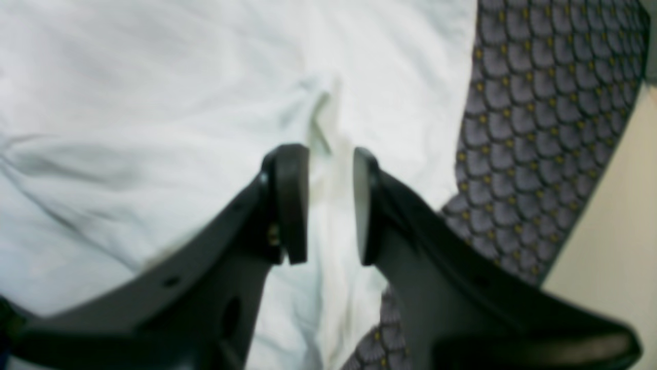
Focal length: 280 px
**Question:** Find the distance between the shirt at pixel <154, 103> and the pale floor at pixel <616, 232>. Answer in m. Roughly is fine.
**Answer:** 0.49

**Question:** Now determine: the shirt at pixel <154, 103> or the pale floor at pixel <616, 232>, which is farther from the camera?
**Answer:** pale floor

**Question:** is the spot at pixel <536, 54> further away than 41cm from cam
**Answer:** No.

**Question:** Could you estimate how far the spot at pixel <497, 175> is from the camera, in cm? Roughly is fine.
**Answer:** 26

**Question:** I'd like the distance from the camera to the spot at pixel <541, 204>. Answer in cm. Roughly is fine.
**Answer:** 29

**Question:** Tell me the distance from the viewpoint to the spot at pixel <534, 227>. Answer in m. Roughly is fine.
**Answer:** 0.29

